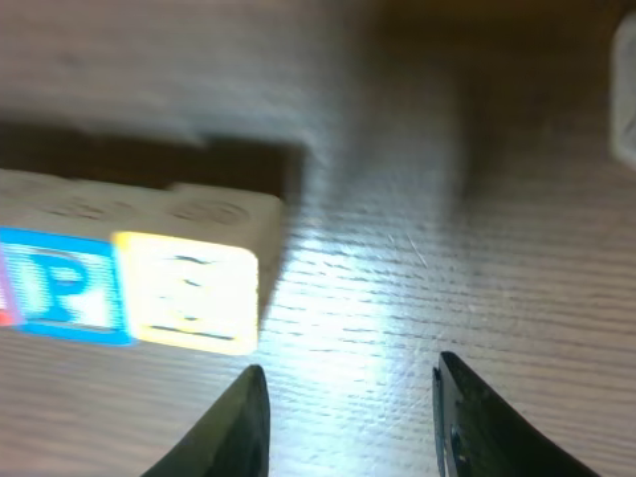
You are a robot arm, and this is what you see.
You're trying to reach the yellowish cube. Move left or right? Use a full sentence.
Measured against the claw, the yellowish cube lies left.

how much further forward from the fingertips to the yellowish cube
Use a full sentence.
The remaining forward travel before the fingers are even with the yellowish cube is 0.011 meters.

